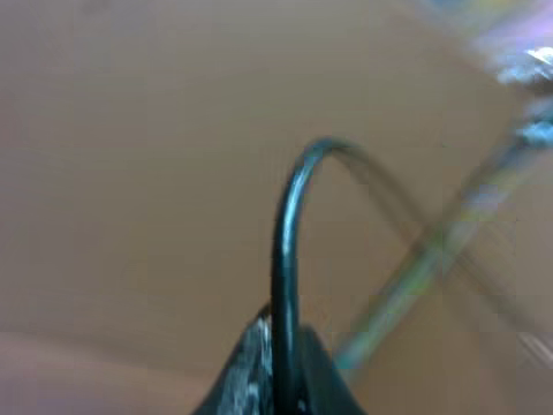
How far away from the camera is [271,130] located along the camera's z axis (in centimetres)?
54.4

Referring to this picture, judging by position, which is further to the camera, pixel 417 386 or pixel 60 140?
pixel 417 386

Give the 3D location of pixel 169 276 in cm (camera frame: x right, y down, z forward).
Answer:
(-17.4, 11.3, 62.3)

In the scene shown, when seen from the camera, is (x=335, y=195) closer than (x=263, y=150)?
No

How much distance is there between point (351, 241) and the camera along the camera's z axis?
0.659 metres

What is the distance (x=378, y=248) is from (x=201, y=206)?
1.072 ft

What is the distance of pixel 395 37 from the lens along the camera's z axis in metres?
0.516

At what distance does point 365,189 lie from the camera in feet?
2.025

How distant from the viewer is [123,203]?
0.556 meters

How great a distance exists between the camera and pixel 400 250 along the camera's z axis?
68.9 centimetres

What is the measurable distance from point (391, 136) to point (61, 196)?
49.5 cm

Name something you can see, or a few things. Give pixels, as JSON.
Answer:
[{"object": "black cable", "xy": [286, 243]}]

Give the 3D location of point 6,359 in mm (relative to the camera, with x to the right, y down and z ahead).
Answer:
(-402, 226, 571)

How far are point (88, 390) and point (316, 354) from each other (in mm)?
650

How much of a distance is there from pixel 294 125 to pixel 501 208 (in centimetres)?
37.0

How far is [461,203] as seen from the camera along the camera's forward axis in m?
0.668

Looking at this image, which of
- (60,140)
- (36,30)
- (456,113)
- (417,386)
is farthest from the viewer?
(417,386)

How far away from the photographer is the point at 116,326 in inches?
25.55
